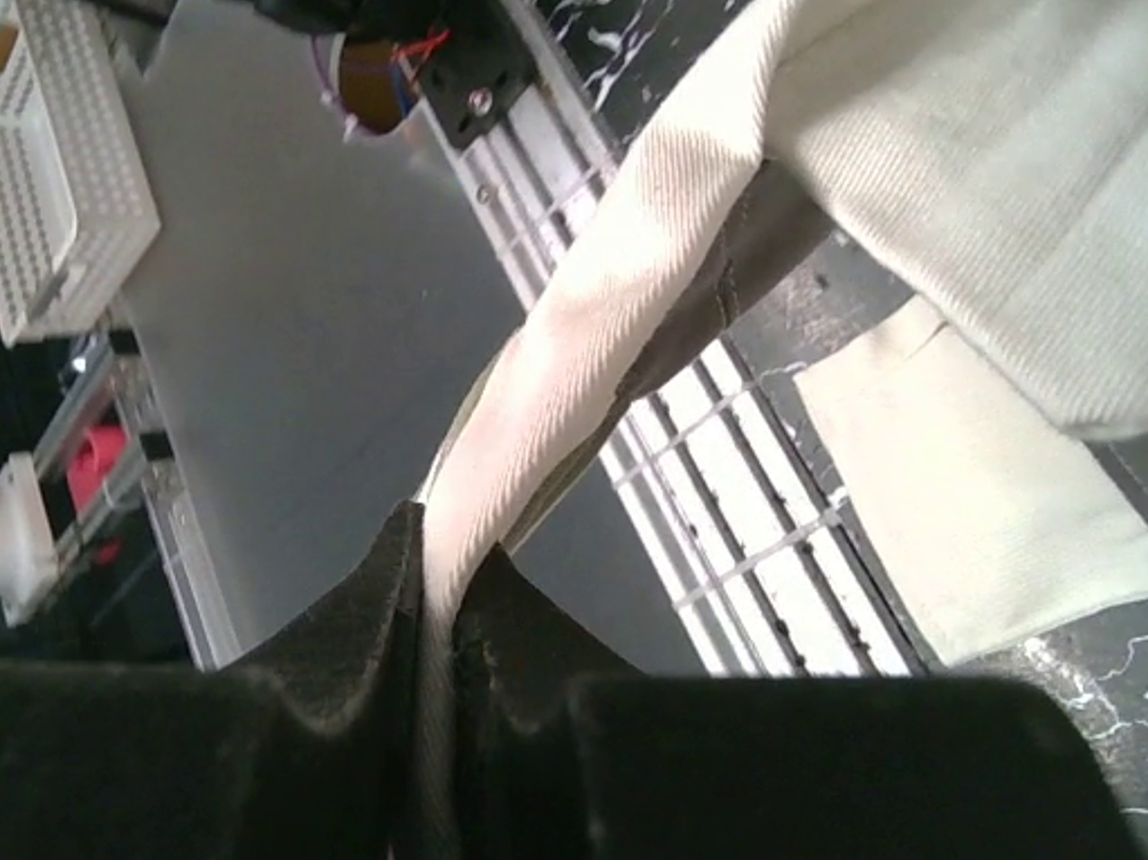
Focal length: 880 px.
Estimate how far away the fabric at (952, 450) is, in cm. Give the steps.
Physical size ≈ 12.7 cm
Endpoints: (874, 329), (1064, 623)
Size in pixels = √((1064 - 874)² + (623 - 329)²) = 350 px
Distance from the camera = focal length × physical size / size in pixels = 880 × 12.7 / 350 = 31.9 cm
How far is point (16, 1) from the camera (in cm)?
79.4
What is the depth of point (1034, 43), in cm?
11.9
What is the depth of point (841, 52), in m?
0.12
